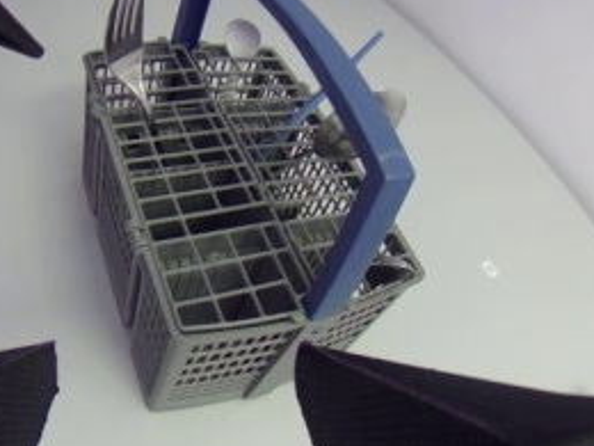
Depth estimate for the point at (154, 442), please. [m]
=> 0.292 m.
Please tell me the depth of the point at (204, 323) as seen from the camera. [m]
=> 0.235 m.
How much is the distance from the point at (332, 197) to the point at (225, 273), in m?
=> 0.087 m.
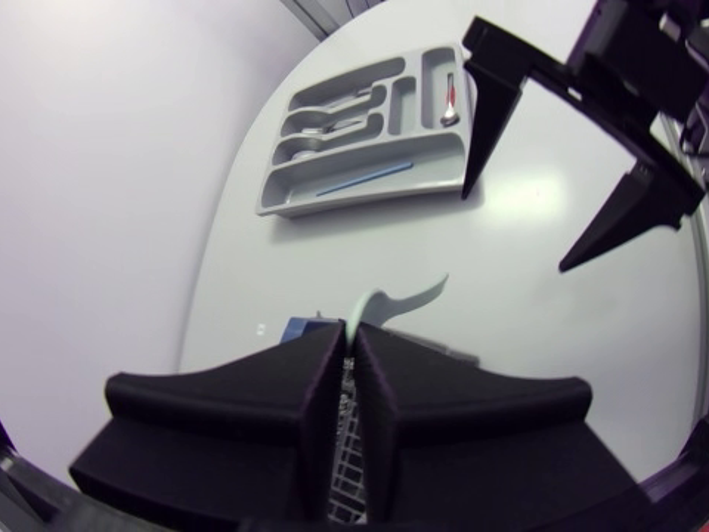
Depth estimate for the point at (315, 40), please. [m]
=> 1.050 m.
Please tell me the depth of the point at (615, 228) as seen from the camera. [m]
=> 0.137 m.
How much is the distance from the point at (615, 228) to the point at (563, 249), in m?
=> 0.198 m.
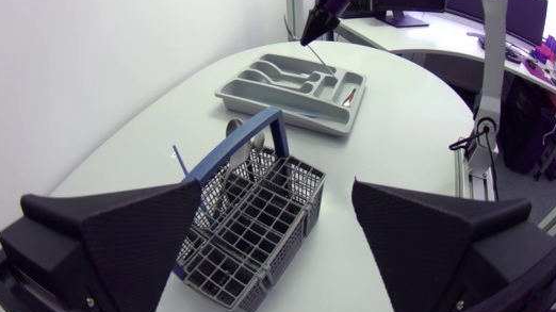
Depth estimate for the point at (281, 148), please. [m]
=> 0.336 m.
Please tell me the depth of the point at (402, 75) as seen from the camera. [m]
=> 0.737 m.
How much is the distance from the point at (281, 148) to the point at (112, 175), in m?
=> 0.452 m.
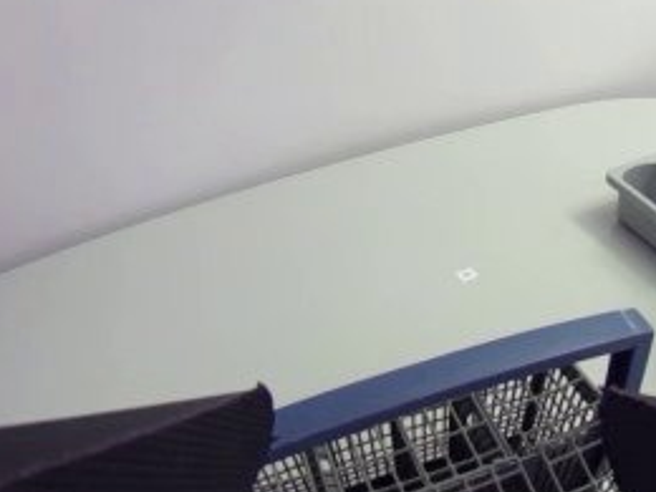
Depth estimate for the point at (157, 74), please. [m]
=> 0.615 m.
Please tell me the depth of the point at (470, 76) as seen from the camera. [m]
=> 0.757 m.
How much is the distance from the point at (470, 76) to the point at (225, 240), in m?
=> 0.403 m.
